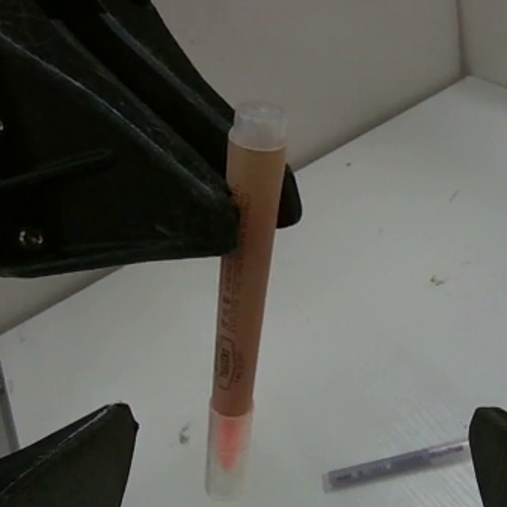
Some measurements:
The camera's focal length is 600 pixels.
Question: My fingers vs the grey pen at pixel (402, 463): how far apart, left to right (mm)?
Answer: 76 millimetres right

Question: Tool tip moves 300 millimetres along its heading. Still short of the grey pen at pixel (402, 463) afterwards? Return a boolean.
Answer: False

